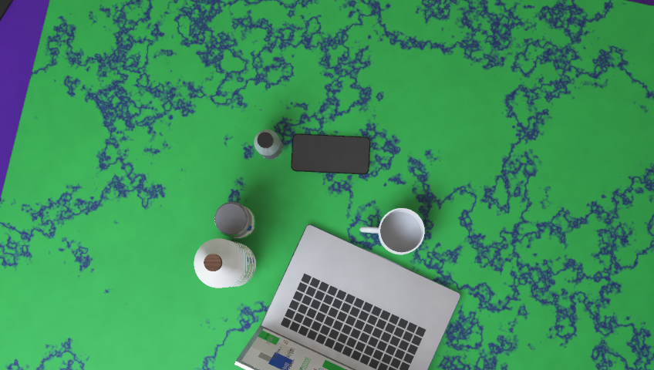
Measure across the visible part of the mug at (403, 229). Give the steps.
Physical size ≈ 9.2 cm
Edge pixels: (381, 242), (421, 220)
Size in pixels = √((421 - 381)² + (242 - 220)²) = 46 px
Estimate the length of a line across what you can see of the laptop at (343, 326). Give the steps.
Physical size ≈ 33.2 cm
Edge pixels: (275, 295), (429, 366)
Size in pixels = √((429 - 275)² + (366 - 295)²) = 170 px
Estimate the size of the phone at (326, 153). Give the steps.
Physical size ≈ 15.4 cm
Edge pixels: (291, 152), (368, 155)
Size in pixels = √((368 - 291)² + (155 - 152)²) = 77 px
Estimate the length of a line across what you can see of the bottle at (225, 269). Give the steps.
Physical size ≈ 8.3 cm
Edge pixels: (225, 240), (225, 287)
Size in pixels = 287 - 240 = 47 px
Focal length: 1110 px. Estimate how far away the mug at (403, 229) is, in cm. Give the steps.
Depth = focal length × physical size / size in pixels = 1110 × 9.2 / 46 = 222.0 cm
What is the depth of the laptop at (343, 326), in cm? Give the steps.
Depth = focal length × physical size / size in pixels = 1110 × 33.2 / 170 = 216.8 cm
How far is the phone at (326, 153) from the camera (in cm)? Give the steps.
Depth = focal length × physical size / size in pixels = 1110 × 15.4 / 77 = 222.0 cm
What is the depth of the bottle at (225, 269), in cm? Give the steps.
Depth = focal length × physical size / size in pixels = 1110 × 8.3 / 47 = 196.0 cm
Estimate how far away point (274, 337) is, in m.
2.148
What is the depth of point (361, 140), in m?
2.204
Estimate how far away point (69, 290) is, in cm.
220.8
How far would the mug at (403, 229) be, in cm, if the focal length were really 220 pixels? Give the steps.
Depth = focal length × physical size / size in pixels = 220 × 9.2 / 46 = 44.0 cm
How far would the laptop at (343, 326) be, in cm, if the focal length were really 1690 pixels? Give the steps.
Depth = focal length × physical size / size in pixels = 1690 × 33.2 / 170 = 330.0 cm
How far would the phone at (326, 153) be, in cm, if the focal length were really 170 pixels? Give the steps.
Depth = focal length × physical size / size in pixels = 170 × 15.4 / 77 = 34.0 cm
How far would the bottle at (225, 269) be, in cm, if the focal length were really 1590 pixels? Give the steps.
Depth = focal length × physical size / size in pixels = 1590 × 8.3 / 47 = 280.8 cm
